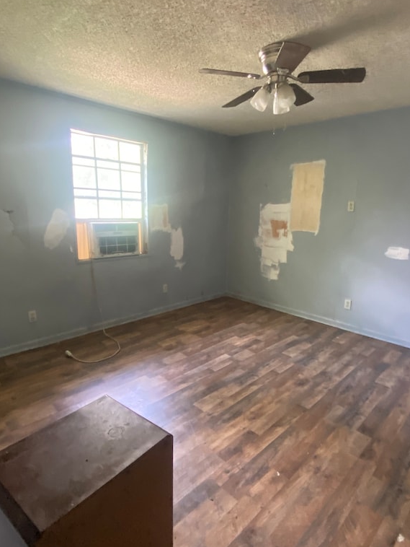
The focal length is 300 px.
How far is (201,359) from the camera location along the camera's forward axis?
290cm

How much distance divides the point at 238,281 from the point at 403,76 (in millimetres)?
3169

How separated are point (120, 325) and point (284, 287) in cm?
226

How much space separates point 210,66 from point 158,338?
2.56m

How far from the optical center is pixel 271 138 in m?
4.13

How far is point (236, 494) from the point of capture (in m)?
1.54

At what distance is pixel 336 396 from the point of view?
2.37m

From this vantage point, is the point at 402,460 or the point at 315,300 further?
the point at 315,300

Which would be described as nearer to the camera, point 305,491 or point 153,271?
point 305,491

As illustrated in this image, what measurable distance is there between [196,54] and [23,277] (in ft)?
7.89

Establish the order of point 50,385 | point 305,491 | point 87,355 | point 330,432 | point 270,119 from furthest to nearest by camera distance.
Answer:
point 270,119 → point 87,355 → point 50,385 → point 330,432 → point 305,491

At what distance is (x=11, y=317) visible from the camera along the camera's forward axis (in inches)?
113

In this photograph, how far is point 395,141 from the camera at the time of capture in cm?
313

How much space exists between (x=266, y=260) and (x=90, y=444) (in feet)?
12.2

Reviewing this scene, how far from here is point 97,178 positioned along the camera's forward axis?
3319 millimetres

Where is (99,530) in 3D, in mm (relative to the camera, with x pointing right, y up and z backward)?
(-318, -772, -913)

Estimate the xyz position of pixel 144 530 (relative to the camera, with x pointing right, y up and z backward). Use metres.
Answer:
(-0.21, -0.91, -1.07)

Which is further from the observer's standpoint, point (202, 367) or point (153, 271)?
point (153, 271)

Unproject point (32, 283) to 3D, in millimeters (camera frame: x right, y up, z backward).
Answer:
(-1679, -103, -2967)

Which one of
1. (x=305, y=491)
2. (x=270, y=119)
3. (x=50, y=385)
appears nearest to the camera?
(x=305, y=491)

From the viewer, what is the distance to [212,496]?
60.2 inches

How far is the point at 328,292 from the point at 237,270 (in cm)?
149

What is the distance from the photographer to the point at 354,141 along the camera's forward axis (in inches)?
134
